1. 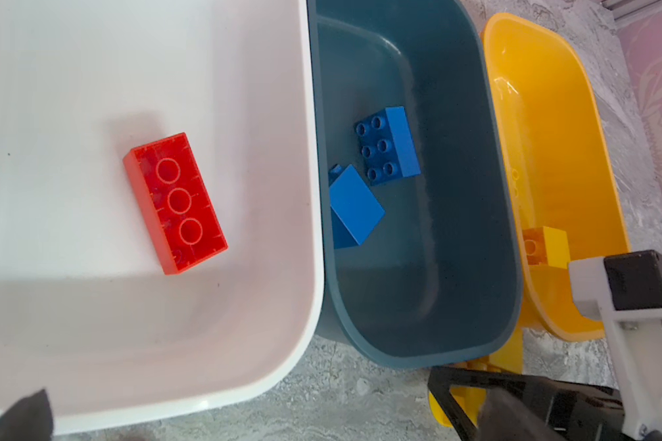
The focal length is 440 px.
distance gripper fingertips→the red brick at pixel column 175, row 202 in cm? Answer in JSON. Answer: {"answer_cm": 15.5}
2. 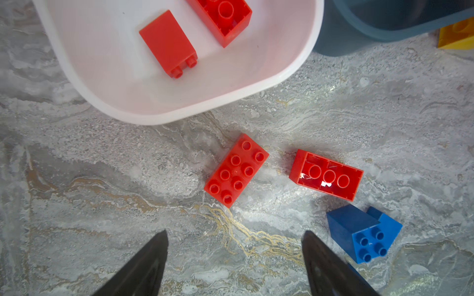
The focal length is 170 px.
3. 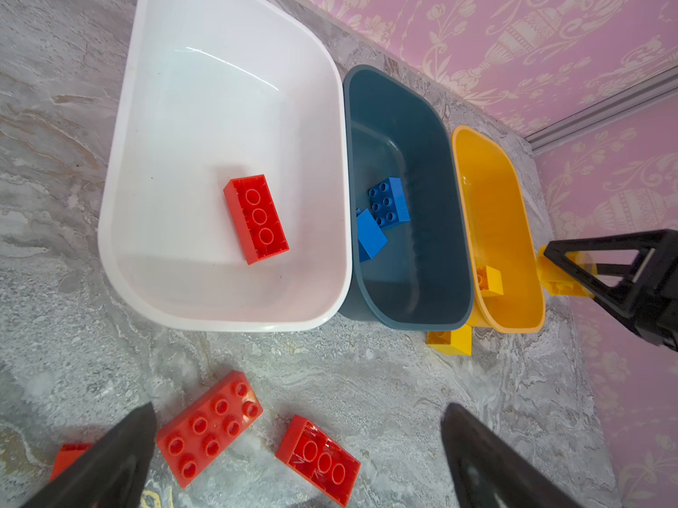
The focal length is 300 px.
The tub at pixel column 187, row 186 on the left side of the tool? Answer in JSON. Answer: {"answer": true}
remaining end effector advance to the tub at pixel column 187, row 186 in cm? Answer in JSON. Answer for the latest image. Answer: {"answer_cm": 17.5}
